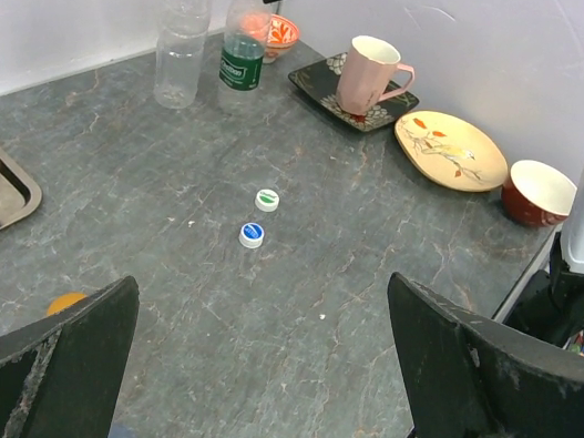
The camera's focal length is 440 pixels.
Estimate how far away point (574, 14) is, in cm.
62.7
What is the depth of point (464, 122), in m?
0.794
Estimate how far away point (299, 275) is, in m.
0.544
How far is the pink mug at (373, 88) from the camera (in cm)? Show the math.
Real span ~ 11.8 cm
Edge pixels: (365, 113), (388, 43)
Apparent span = sqrt((388 - 365)**2 + (113 - 43)**2) = 74 px
Depth = focal length * real span / apparent span = 440 * 11.8 / 74 = 70.2 cm
